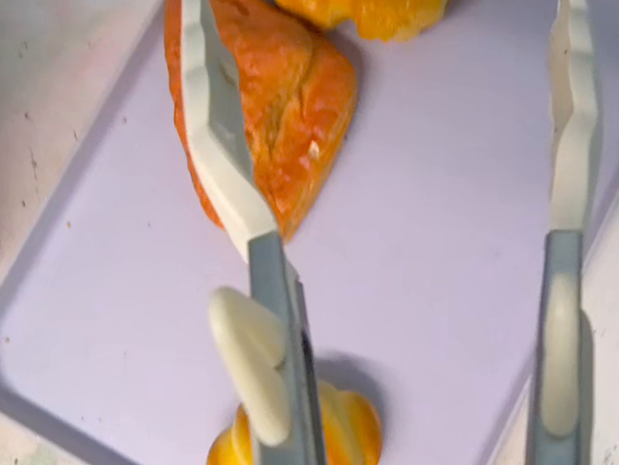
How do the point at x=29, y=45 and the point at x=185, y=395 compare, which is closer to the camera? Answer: The point at x=185, y=395
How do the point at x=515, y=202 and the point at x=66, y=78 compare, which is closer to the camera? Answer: The point at x=515, y=202
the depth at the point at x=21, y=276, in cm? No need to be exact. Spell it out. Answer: Thirty-five centimetres
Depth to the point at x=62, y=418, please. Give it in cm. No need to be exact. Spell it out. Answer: Thirty-four centimetres
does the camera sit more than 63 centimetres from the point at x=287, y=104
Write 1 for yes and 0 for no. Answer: 0
